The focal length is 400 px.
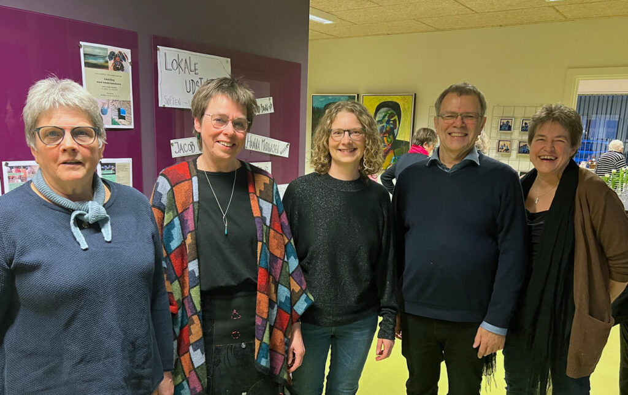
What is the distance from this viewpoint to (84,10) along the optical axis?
1457 millimetres

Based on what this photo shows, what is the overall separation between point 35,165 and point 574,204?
1.96 metres

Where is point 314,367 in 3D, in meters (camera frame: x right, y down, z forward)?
(0.00, 0.66, 1.58)

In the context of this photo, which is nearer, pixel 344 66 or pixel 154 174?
pixel 154 174

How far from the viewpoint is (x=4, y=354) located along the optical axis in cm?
95

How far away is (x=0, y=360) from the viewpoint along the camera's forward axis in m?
0.95

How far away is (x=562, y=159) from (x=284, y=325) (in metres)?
1.26

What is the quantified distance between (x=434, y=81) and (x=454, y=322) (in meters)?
4.57

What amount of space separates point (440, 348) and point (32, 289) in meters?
1.47

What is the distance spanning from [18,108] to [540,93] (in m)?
5.25

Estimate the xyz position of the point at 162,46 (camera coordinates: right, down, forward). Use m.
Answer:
(-0.64, -0.64, 1.71)

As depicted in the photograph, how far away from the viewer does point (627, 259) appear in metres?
1.48

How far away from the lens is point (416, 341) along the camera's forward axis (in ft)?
5.54

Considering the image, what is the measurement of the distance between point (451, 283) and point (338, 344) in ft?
1.65

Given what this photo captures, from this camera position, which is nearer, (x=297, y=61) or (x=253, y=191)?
(x=253, y=191)

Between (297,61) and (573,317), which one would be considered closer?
(573,317)

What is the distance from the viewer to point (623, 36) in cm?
445

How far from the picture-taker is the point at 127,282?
1020 millimetres

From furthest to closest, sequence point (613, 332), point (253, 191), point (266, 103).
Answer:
point (613, 332) → point (266, 103) → point (253, 191)

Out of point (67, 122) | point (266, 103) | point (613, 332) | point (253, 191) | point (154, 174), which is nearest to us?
point (67, 122)

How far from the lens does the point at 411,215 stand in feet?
5.38

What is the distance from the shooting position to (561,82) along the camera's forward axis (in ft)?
15.7

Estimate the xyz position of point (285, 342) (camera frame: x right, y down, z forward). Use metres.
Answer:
(-0.10, 0.52, 1.46)
